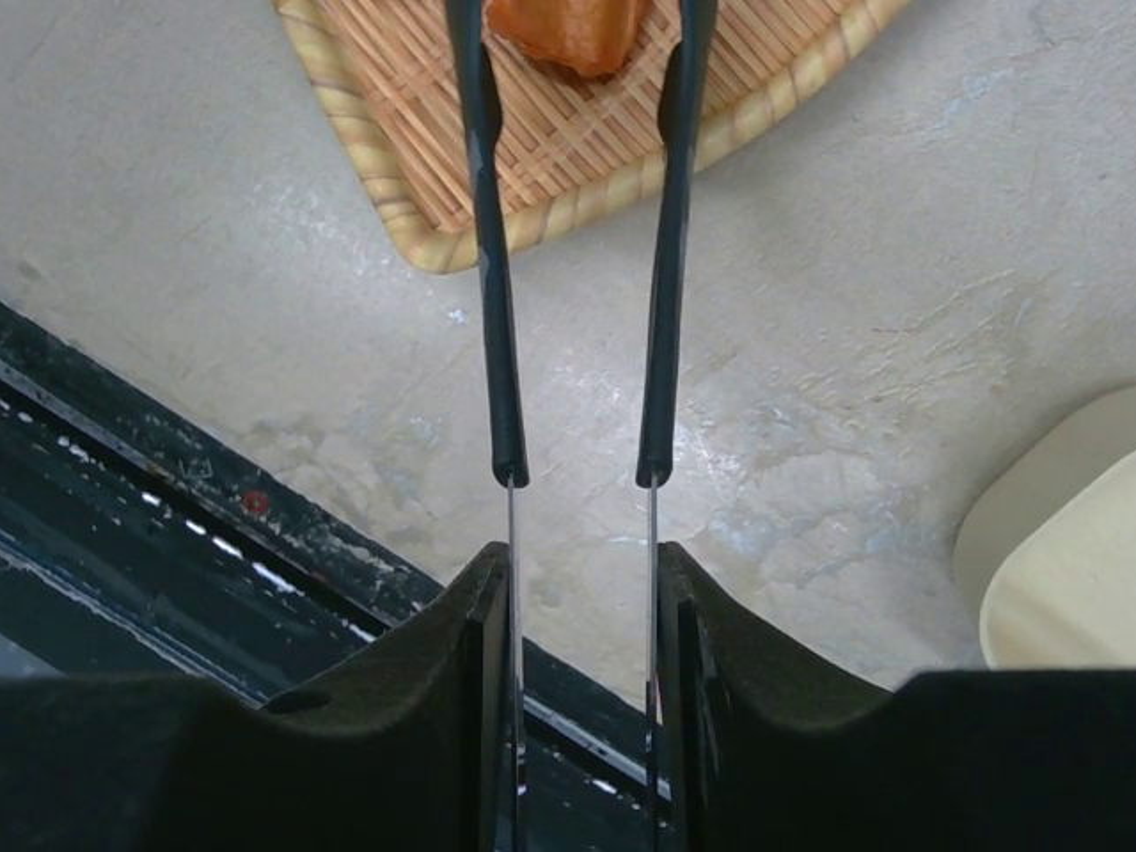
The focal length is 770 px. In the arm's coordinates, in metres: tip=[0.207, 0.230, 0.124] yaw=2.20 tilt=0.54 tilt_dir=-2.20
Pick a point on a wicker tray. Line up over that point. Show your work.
Wicker tray: at (577, 149)
Where the gripper would land: (650, 412)
Error right in the image ≈ -0.018 m
Error up in the image ≈ 0.081 m
Image right, in the arm's axes = (cos(yaw), sin(yaw)) = (cos(2.20), sin(2.20)) = (-0.589, 0.808)
Image up, in the arm's axes = (-sin(yaw), cos(yaw)) = (-0.808, -0.589)
Move = error right × image right + error up × image up = -0.018 × (-0.589, 0.808) + 0.081 × (-0.808, -0.589) = (-0.055, -0.062) m
New position = tip + move = (0.207, 0.230) + (-0.055, -0.062) = (0.152, 0.168) m
Distance to move = √((-0.055)² + (-0.062)²) = 0.083 m
Already lined up (within 0.02 m)? 0.083 ≥ 0.02, so no
